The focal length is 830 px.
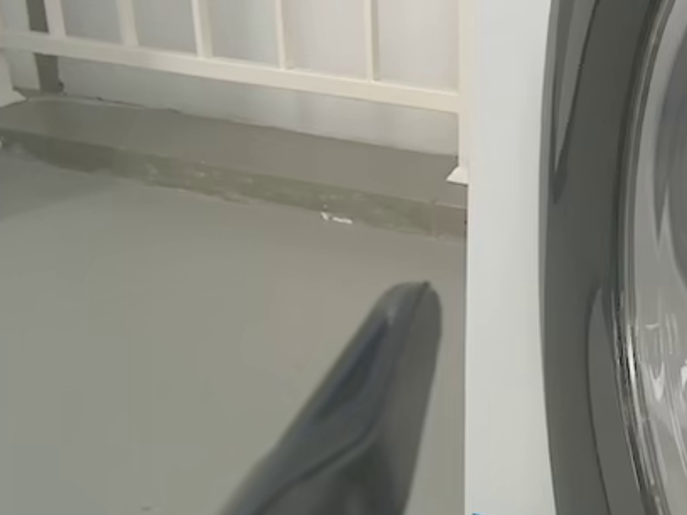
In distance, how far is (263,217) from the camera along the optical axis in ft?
5.491

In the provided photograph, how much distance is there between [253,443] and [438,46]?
0.809m

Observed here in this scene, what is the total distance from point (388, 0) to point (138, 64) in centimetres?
58.7

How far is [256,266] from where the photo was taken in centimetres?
148.8

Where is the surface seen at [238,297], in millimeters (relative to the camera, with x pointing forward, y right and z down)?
(1398, -154, 64)

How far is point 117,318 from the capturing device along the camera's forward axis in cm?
137.3

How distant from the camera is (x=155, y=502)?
0.968m

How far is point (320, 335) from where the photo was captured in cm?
126.1

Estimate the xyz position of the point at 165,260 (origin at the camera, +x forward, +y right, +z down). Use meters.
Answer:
(1.544, -0.286, 0.005)

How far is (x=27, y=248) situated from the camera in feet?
5.372

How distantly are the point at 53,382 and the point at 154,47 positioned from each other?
848mm

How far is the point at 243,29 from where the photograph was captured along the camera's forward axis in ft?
5.593

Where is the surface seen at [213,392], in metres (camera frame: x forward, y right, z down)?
(1.151, -0.156, 0.175)

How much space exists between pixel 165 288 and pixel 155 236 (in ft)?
0.695

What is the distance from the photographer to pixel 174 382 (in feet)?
3.887

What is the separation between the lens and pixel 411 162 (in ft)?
5.471
